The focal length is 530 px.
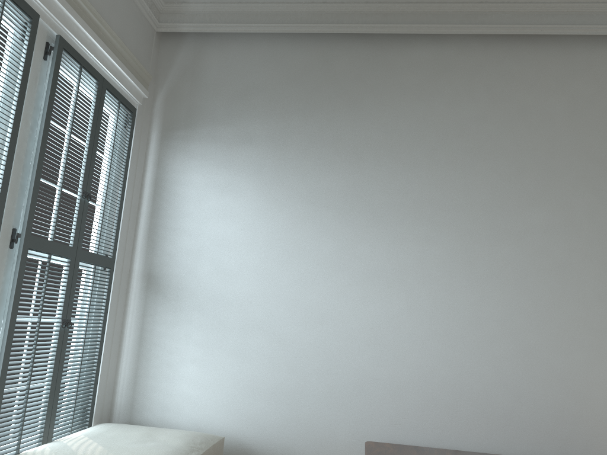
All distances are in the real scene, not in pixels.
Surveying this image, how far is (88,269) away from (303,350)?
135 cm

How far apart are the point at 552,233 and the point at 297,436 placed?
1.93 m

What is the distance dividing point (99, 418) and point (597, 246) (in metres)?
3.11

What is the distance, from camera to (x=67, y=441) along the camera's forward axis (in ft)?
8.26

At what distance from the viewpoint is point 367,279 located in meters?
3.21

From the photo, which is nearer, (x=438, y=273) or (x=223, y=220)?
(x=438, y=273)

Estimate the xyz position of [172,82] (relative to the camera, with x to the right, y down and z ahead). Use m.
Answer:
(-0.90, -1.00, 3.61)

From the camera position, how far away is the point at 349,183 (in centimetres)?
333

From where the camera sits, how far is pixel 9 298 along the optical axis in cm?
235

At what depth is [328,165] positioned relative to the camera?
3.37 meters

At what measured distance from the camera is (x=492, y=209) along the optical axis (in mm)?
3201

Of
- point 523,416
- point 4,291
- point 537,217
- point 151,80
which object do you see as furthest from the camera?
point 151,80

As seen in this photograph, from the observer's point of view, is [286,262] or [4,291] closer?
[4,291]

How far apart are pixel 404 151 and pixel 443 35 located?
84 centimetres

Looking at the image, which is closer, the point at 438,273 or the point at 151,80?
the point at 438,273

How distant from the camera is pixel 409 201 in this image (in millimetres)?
3268

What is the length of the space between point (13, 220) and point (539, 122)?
2971 millimetres

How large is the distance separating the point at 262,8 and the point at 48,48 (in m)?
1.49

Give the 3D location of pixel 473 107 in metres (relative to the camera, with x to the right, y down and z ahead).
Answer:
(1.08, -0.76, 3.34)

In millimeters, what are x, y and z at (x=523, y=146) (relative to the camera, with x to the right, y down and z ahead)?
(1359, -501, 3253)

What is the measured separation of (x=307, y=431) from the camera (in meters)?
3.08

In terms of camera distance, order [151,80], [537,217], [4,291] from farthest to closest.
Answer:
[151,80] → [537,217] → [4,291]

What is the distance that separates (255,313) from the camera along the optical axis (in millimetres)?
3245
